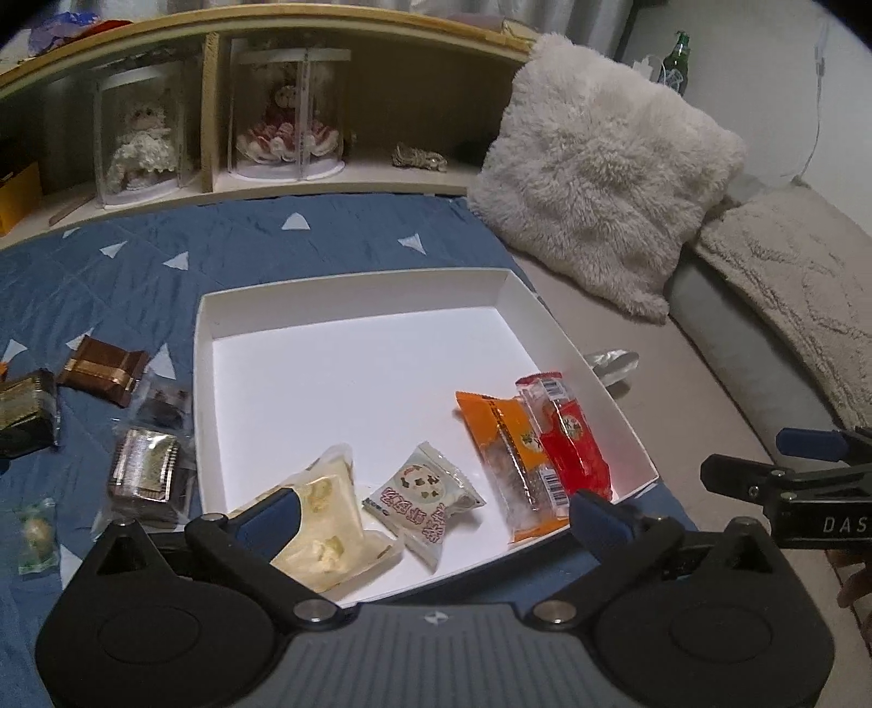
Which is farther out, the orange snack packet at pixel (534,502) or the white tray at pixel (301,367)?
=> the white tray
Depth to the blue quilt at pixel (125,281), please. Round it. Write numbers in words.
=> thirty-four centimetres
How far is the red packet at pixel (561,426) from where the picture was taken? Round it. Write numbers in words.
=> thirty-two centimetres
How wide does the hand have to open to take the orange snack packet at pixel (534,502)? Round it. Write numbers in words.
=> five centimetres
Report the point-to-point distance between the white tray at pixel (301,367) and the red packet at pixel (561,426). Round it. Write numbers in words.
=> twenty-two centimetres
